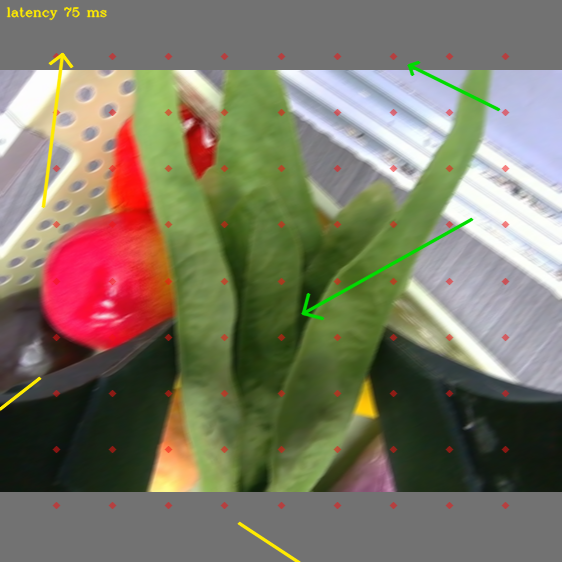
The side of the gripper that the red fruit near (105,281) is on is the left.
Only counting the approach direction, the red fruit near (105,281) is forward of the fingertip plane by 0.02 m.
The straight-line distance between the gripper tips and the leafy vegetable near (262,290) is 0.04 m.
